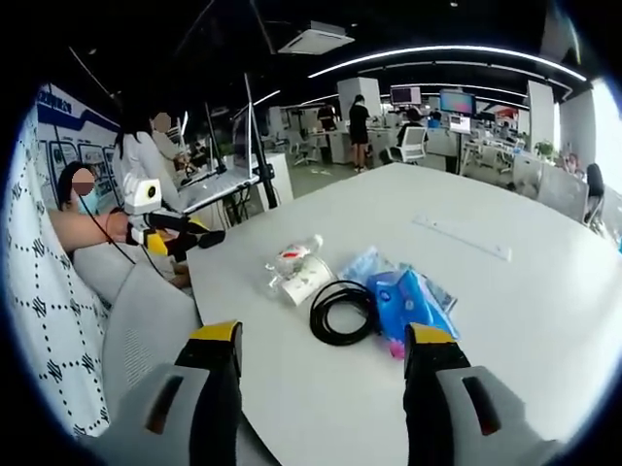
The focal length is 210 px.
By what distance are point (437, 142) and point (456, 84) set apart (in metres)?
2.415

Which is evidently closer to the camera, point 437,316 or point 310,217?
point 437,316

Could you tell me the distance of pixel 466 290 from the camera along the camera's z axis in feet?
1.019

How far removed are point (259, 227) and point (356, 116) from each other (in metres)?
3.469

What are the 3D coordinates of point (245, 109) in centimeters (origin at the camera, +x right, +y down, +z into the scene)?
(-24.7, -41.4, 54.6)

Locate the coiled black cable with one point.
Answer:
[339,310]

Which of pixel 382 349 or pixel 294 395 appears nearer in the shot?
pixel 294 395

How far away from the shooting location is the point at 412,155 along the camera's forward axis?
2757 millimetres

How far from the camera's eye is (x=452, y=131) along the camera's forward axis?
8.196 ft

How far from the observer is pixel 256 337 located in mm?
305

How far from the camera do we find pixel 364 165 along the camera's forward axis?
3760mm

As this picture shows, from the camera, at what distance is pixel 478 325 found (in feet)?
0.795

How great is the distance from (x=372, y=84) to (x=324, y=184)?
4016 millimetres

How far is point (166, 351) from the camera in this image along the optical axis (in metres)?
0.244

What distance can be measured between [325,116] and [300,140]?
3.011 ft

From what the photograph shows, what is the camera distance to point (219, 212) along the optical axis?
1766mm

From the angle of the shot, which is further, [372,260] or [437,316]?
[372,260]

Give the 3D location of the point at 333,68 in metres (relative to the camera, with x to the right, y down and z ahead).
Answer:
(0.322, -4.237, 3.909)
